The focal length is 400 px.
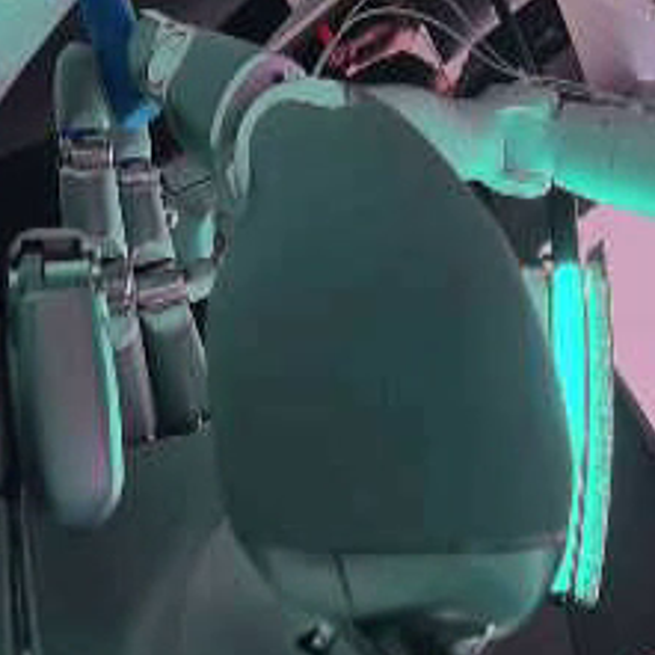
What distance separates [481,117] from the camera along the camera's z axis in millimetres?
443

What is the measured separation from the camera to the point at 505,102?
453 mm

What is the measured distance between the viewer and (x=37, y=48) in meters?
0.233

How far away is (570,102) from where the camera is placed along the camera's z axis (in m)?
0.433

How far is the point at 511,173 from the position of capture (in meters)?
0.467

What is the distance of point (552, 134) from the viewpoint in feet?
1.434

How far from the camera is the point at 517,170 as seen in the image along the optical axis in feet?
1.519
